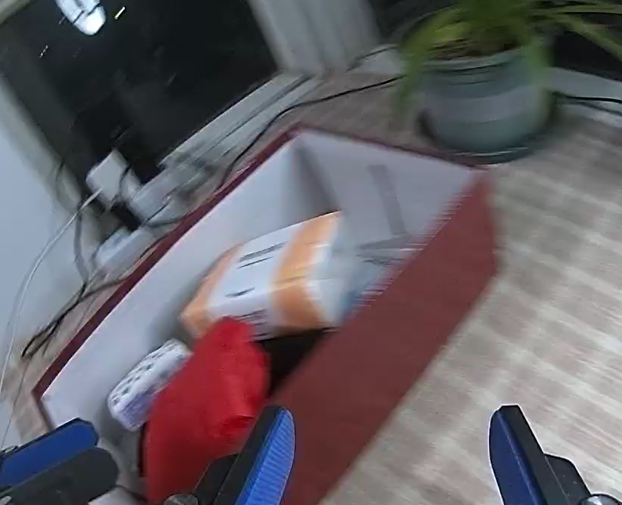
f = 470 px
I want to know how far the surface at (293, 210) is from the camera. The surface at (293, 210) appears at a camera distance of 42.7 cm.
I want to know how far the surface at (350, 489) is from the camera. The surface at (350, 489) appears at a camera distance of 26.6 cm.
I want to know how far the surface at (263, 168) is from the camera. The surface at (263, 168) appears at a camera distance of 38.8 cm.
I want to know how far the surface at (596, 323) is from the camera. The surface at (596, 323) appears at a camera distance of 27.2 cm.
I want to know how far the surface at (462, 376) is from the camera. The surface at (462, 376) appears at a camera distance of 28.9 cm.
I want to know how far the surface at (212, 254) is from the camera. The surface at (212, 254) appears at a camera distance of 38.4 cm.
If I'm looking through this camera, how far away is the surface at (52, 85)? The scene depth at the surface at (52, 85) is 50.7 cm.
